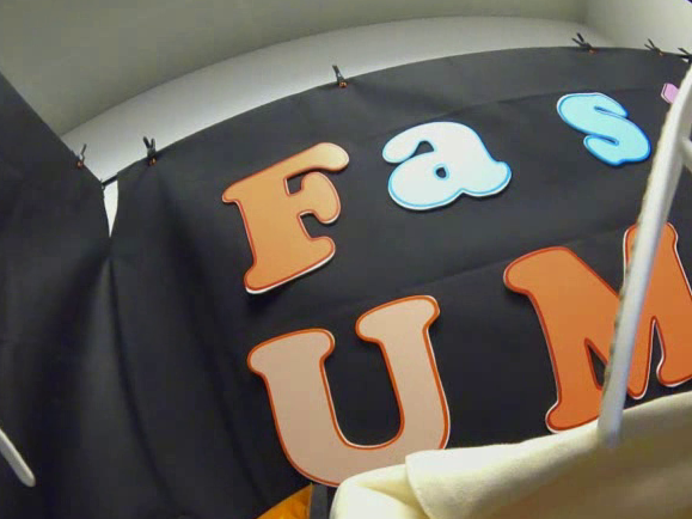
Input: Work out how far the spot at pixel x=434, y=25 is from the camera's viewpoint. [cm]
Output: 168.3 cm
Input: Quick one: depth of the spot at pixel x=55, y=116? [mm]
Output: 1565 mm
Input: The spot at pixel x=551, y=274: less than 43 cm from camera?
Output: no
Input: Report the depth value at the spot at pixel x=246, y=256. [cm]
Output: 73.1 cm
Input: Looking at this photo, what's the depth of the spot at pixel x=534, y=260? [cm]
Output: 56.4 cm
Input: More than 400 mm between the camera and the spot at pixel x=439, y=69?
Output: yes
